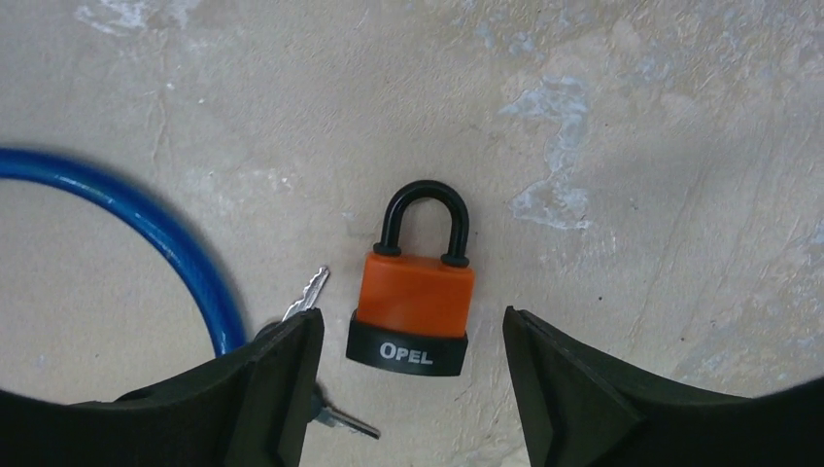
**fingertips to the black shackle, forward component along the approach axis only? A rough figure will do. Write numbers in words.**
Four centimetres.

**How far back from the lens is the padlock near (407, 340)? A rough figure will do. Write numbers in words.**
Sixteen centimetres.

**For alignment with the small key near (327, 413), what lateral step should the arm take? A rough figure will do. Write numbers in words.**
Four centimetres left.

